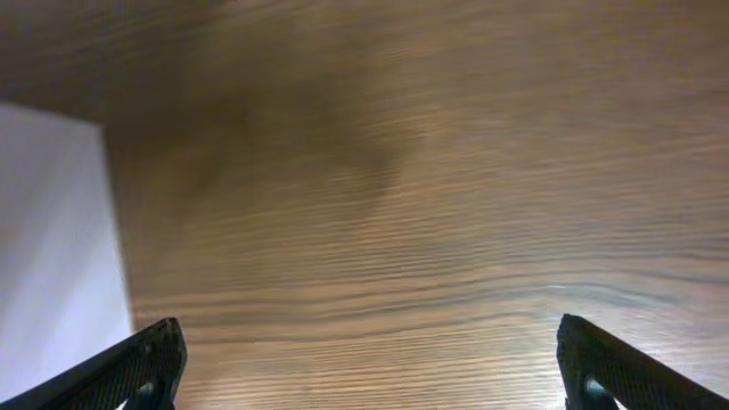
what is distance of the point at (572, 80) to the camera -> 17.0 centimeters
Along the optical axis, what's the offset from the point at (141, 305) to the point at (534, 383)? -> -2.9 centimeters
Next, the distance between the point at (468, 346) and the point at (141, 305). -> 17.7 centimeters
